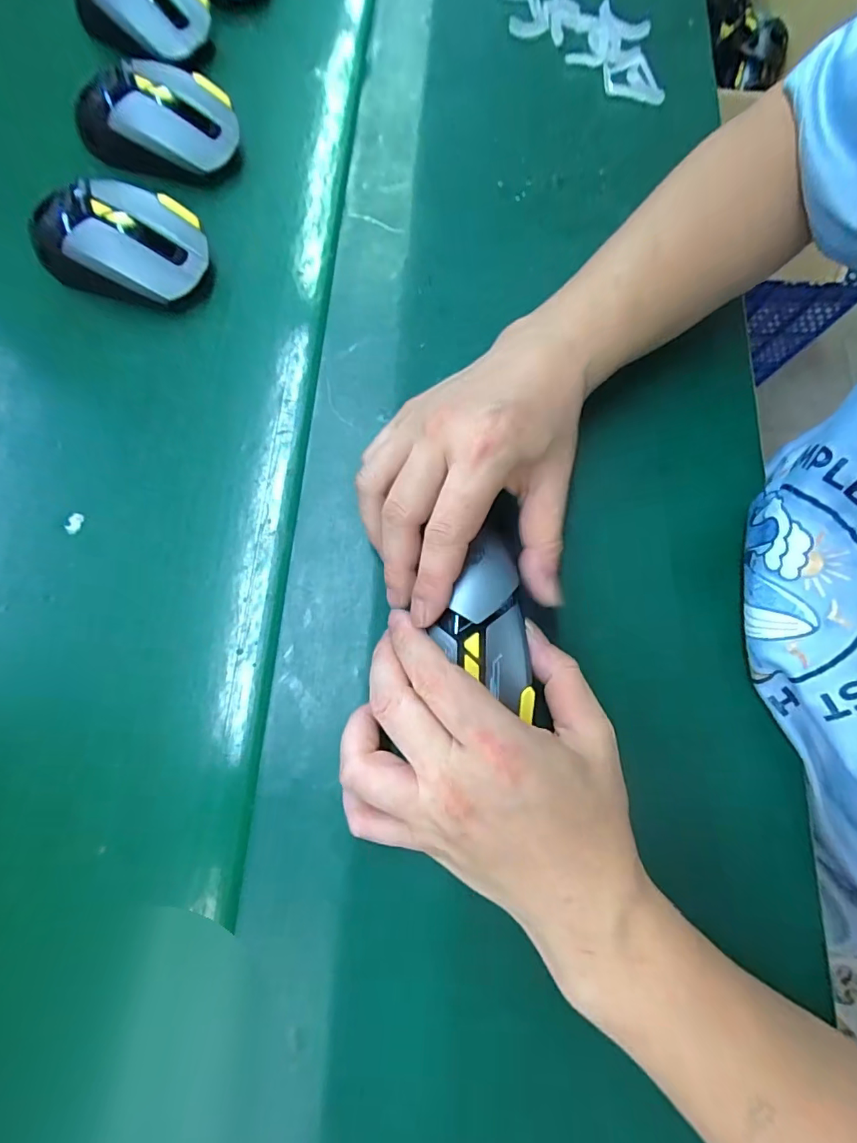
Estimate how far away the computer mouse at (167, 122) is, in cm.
36.0
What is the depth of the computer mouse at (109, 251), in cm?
32.8
